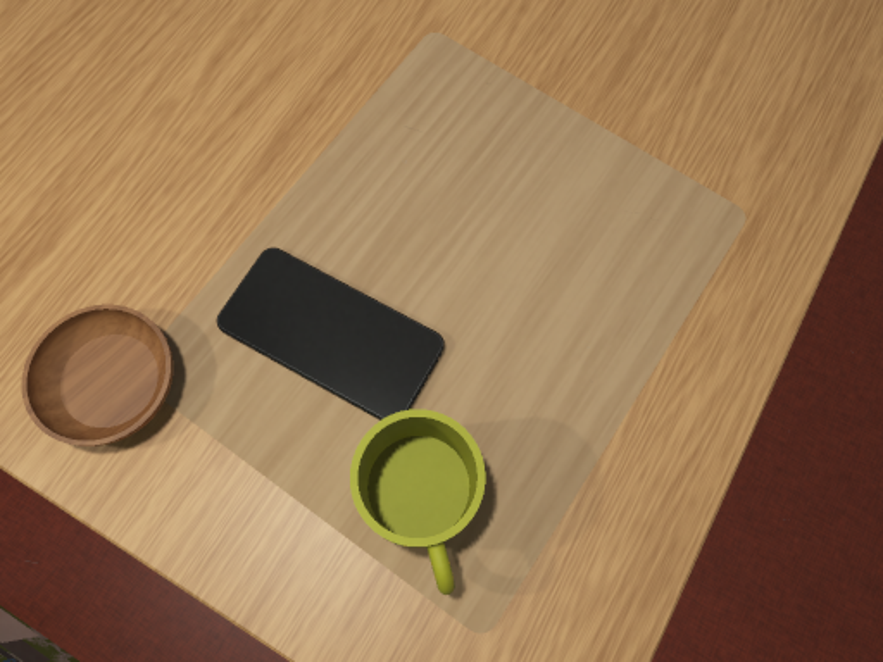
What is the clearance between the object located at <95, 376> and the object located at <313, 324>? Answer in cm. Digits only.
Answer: 3.4
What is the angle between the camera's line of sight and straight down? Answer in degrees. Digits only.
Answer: 19
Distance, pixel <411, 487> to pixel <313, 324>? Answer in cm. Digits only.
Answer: 12.9
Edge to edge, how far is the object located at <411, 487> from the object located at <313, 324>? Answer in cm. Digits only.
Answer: 0.7
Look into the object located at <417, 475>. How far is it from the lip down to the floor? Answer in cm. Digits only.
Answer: 5.6
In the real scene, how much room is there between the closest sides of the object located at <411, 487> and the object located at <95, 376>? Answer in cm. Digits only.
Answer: 13.4
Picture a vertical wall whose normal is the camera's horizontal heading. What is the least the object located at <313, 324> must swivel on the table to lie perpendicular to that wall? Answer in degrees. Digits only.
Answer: 65
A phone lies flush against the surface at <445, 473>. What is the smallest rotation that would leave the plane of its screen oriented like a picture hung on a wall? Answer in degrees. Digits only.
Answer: 90
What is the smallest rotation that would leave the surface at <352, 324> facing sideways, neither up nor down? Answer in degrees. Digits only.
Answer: 90
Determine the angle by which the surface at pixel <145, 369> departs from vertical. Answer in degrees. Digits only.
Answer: 90
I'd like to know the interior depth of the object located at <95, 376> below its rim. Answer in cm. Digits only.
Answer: 1.9
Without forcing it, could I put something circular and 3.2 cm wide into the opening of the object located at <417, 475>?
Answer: Yep
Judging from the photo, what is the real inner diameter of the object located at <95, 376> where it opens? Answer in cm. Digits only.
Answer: 8.8
